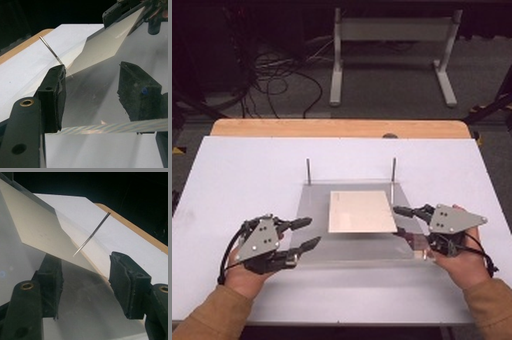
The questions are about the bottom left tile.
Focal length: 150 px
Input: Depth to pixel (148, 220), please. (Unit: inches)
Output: About 63 in.
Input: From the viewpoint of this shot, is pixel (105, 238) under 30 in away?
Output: yes
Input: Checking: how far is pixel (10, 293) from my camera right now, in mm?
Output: It's about 186 mm away.
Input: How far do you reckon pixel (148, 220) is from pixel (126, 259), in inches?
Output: About 66 in, straight-line.
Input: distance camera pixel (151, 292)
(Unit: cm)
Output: Estimated at 7 cm.
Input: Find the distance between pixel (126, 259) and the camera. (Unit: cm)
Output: Estimated at 9 cm.
